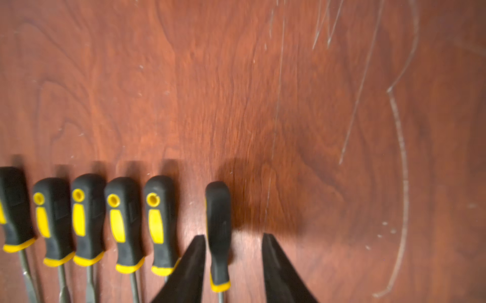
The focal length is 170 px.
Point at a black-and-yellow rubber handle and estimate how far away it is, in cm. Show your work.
Pixel: (122, 191)
Edges: (121, 177), (128, 273)
Apparent span = √((128 - 121)² + (273 - 177)²) = 96 px
Real span ≈ 6.3 cm
Depth = focal length × real span / apparent span = 170 × 6.3 / 96 = 11.2 cm
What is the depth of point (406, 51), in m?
0.084
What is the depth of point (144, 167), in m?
0.116
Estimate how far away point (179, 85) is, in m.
0.105
